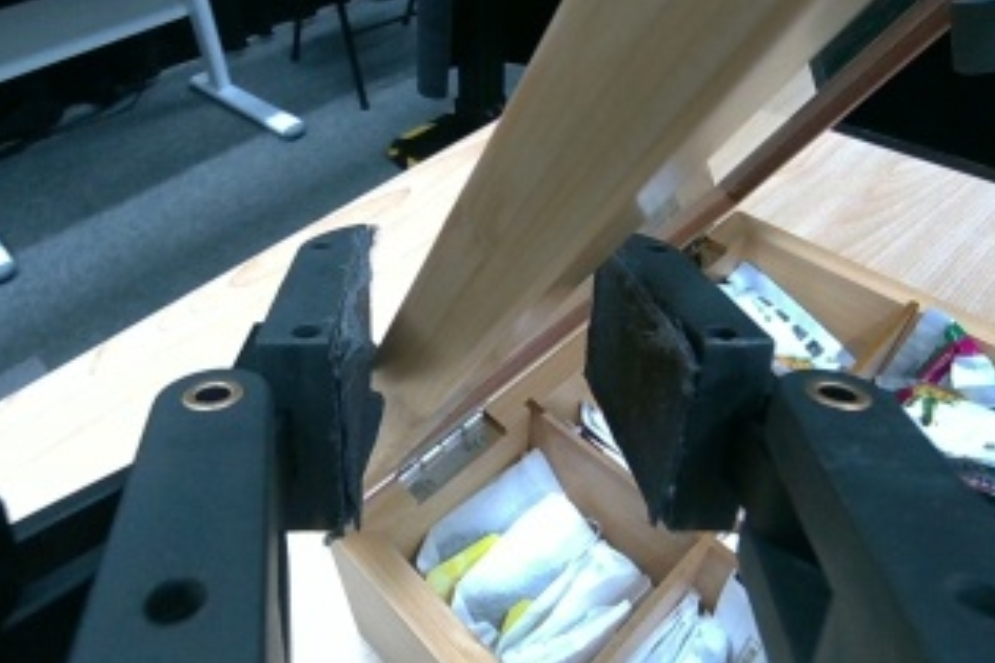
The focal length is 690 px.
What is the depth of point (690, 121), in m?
0.057
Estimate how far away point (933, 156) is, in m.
0.454
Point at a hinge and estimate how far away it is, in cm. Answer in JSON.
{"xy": [475, 434], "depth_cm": 22.9}
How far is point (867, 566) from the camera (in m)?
0.054
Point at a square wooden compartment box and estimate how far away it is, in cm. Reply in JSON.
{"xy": [857, 301], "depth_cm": 27.4}
